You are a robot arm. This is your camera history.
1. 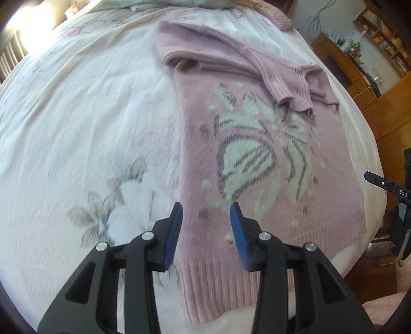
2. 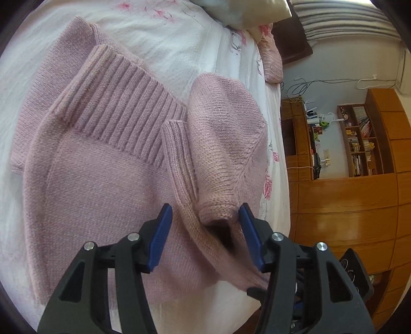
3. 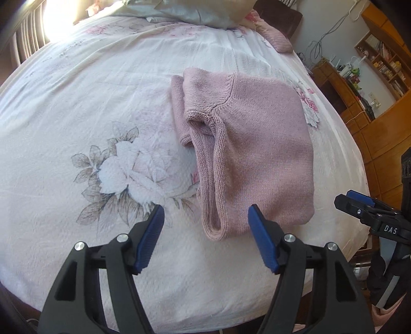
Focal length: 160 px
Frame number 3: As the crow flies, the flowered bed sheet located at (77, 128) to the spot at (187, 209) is 8.1 inches.
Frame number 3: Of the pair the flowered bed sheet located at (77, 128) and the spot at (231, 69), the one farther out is the spot at (231, 69).
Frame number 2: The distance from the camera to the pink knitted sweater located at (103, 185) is 4.2 inches.
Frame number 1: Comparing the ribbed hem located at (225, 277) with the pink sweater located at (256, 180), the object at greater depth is the pink sweater.
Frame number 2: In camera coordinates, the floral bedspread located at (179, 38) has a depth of 7.7 inches.
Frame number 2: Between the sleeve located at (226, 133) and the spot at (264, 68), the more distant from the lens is the spot at (264, 68).
